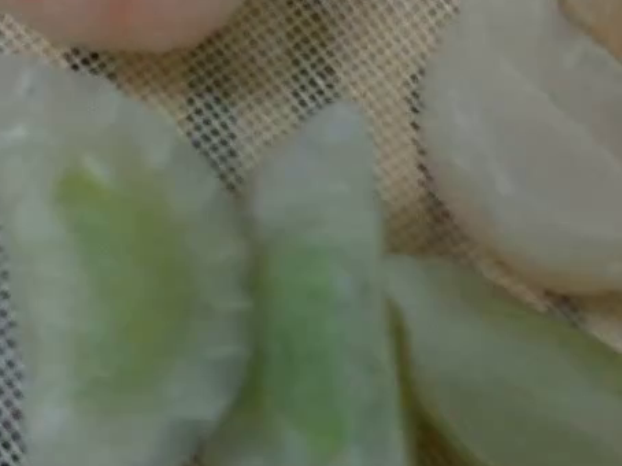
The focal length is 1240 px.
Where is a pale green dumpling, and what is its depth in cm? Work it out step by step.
Location: (115, 207)
Edge pixels: (12, 297), (248, 266)
Span in pixels = √((248 - 12)² + (297 - 266)²) = 238 px
Actual span ≈ 2.7 cm
Distance from the camera = focal length · actual span / span in pixels = 1240 · 2.7 / 238 = 14.1 cm
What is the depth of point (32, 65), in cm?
14.5
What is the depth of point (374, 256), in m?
0.140
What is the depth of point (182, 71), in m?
0.155
